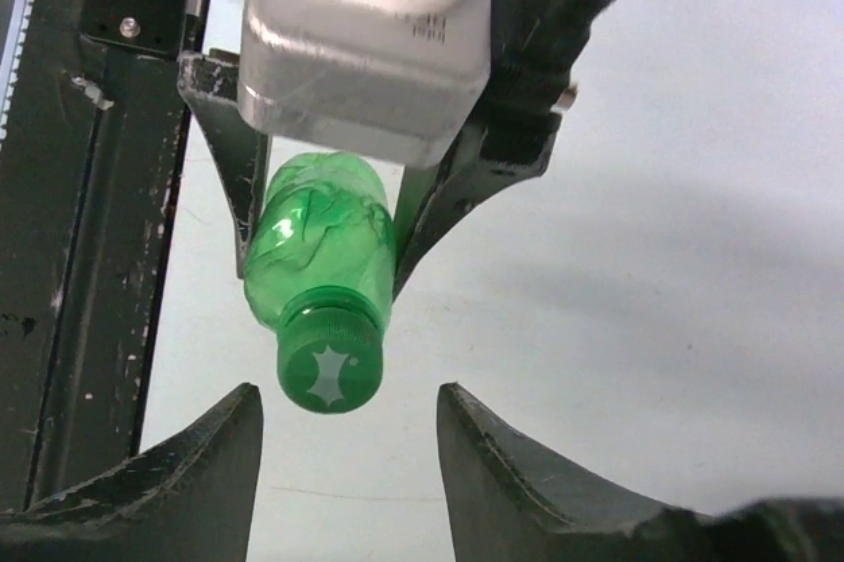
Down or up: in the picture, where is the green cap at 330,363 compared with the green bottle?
Down
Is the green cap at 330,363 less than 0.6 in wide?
No
